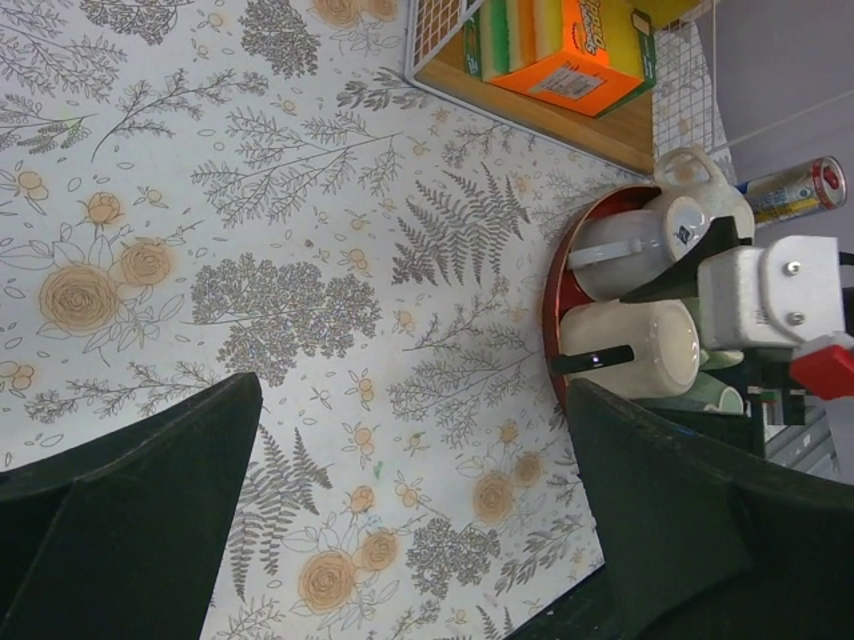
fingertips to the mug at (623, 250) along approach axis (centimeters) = 25
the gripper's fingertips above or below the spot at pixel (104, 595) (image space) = above
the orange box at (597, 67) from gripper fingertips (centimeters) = 39
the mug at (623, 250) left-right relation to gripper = right
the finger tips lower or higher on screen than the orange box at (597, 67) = lower
